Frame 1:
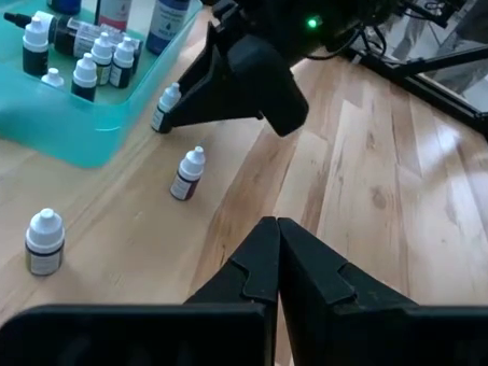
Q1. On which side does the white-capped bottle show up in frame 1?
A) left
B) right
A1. A

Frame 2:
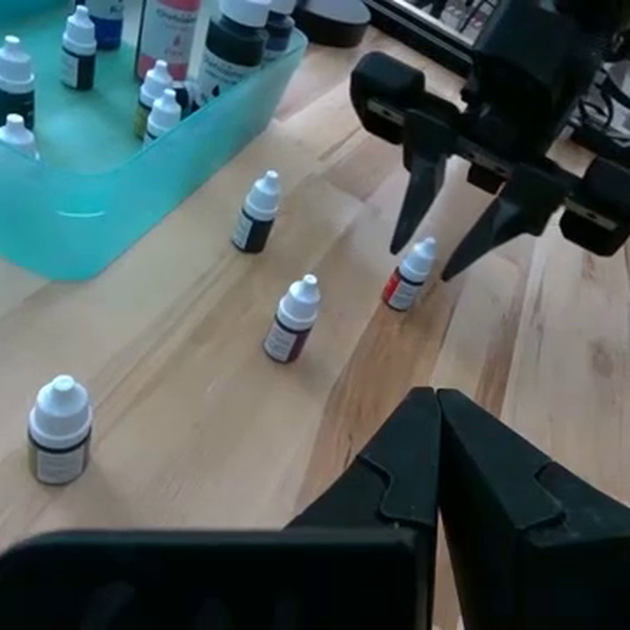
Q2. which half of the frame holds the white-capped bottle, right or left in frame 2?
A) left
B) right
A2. B

